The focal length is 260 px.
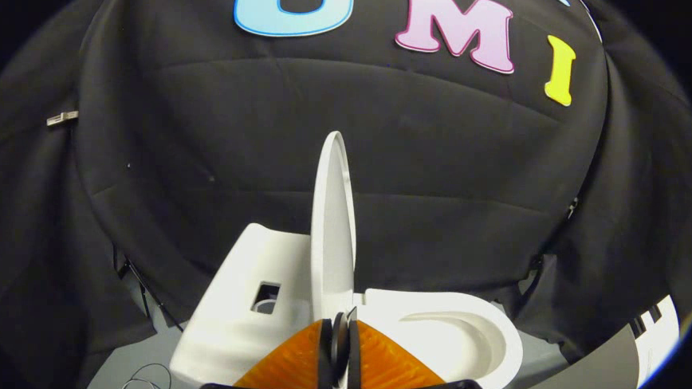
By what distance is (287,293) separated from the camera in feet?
1.265

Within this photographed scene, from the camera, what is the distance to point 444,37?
0.528 m

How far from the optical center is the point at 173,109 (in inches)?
24.00

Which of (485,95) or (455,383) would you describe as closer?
(455,383)

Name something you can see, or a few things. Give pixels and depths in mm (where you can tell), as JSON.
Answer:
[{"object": "bowl", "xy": [454, 337], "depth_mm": 580}, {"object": "pale floor", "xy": [153, 374]}, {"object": "toilet lid", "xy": [332, 218]}, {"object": "black cloth wall", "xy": [382, 146], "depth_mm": 715}]

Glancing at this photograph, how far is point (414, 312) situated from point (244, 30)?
980mm

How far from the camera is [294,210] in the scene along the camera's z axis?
0.798m

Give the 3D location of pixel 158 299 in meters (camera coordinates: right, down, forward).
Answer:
(-0.914, 0.561, 0.889)

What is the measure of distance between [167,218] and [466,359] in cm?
114.9

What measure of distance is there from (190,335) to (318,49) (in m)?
0.736

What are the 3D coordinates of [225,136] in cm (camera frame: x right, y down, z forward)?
(-34.8, -19.9, 67.3)

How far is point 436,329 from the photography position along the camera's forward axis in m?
0.602

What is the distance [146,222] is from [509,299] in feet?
6.067

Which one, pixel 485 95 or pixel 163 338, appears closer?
pixel 485 95

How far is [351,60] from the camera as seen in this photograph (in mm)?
589

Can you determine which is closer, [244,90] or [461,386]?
[461,386]

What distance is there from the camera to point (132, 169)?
0.688m

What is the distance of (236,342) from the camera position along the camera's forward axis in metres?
0.261
